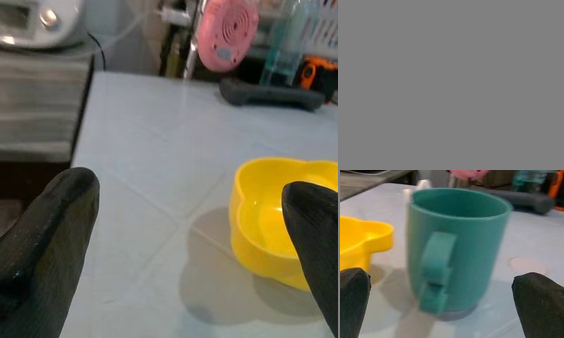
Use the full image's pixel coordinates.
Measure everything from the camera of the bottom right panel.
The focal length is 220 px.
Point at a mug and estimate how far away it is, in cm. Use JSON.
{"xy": [456, 248], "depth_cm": 14.3}
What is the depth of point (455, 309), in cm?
17.5
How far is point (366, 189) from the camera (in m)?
0.590
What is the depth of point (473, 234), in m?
0.138
